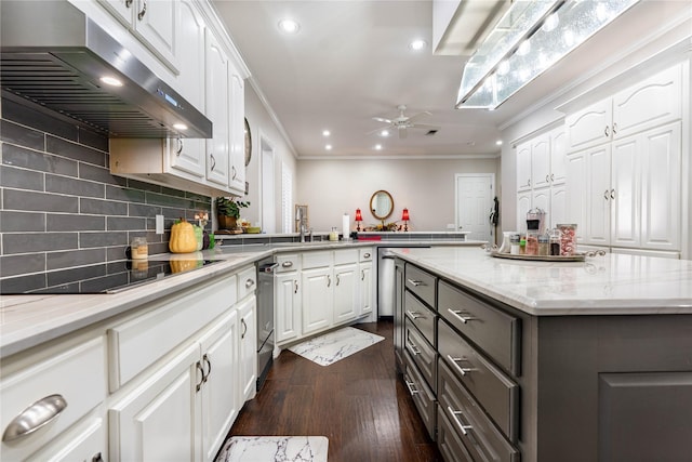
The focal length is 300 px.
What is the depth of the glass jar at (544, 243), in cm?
137.6
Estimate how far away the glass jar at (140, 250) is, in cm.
151.7
